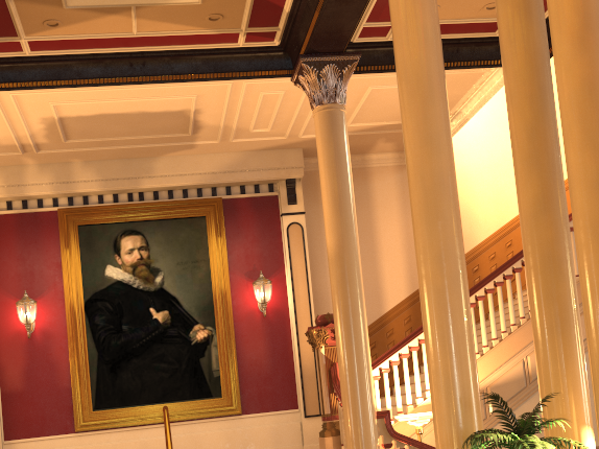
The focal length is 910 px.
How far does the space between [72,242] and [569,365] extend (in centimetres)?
945

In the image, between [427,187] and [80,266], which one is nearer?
[427,187]

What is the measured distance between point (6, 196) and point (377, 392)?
21.7 feet

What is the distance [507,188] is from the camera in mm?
15685

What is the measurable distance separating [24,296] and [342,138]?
6170 millimetres

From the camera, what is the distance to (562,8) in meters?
6.12

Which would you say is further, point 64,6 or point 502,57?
point 64,6

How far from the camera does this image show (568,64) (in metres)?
6.06

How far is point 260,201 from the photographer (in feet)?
48.4

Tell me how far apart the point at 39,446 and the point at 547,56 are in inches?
383

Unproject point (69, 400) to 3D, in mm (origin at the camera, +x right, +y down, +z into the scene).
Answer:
(-3453, 2669, 13598)

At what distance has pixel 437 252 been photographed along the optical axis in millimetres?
6449

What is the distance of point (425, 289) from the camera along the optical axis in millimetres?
6470

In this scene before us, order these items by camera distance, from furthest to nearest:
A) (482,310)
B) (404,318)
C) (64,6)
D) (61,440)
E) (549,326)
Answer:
(404,318)
(61,440)
(482,310)
(64,6)
(549,326)

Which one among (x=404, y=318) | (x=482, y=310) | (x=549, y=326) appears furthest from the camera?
(x=404, y=318)

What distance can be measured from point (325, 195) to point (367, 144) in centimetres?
515

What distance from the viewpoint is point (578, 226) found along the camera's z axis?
19.3 ft

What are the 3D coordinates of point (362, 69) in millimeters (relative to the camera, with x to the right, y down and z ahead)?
(701, -1722, 10619)

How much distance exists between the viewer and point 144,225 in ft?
47.1

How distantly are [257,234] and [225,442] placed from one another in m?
3.33

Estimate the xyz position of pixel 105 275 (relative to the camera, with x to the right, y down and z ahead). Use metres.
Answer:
(-2.97, 0.80, 14.09)

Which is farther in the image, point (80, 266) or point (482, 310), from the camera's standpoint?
point (80, 266)

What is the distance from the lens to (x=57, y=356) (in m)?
13.7
